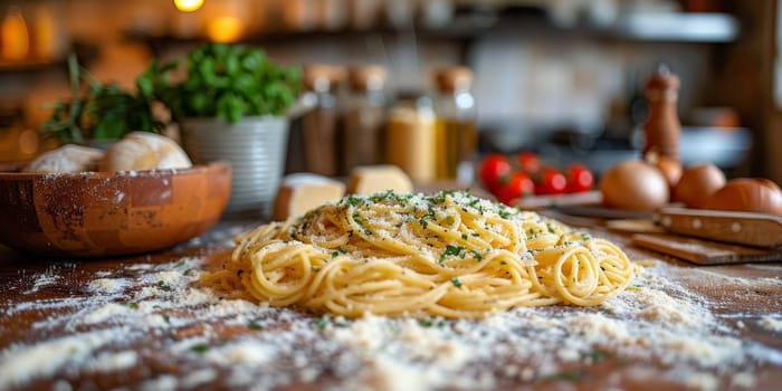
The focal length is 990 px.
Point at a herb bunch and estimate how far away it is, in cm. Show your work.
Location: (222, 84)
Endpoints: (137, 84), (301, 84)
Apparent span = 301 - 137 = 164 px
True span ≈ 18.1 cm
Depth = focal length * true span / apparent span = 990 * 18.1 / 164 = 109.3 cm
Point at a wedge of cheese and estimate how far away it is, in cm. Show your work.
Location: (305, 194)
Endpoints: (274, 204), (343, 183)
Apparent span = sqrt((343 - 274)^2 + (204 - 183)^2) = 72 px
True span ≈ 7.9 cm
Depth = focal length * true span / apparent span = 990 * 7.9 / 72 = 108.6 cm
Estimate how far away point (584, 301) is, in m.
0.783
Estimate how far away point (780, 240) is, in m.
0.914
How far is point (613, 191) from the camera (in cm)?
112.3
